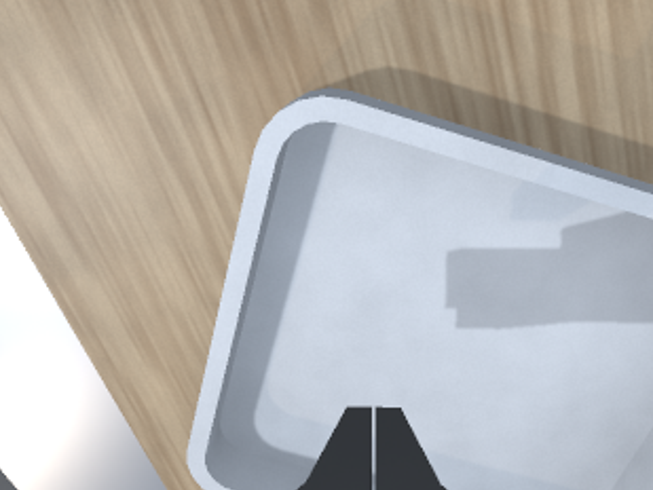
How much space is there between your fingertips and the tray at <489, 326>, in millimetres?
About 52 millimetres.
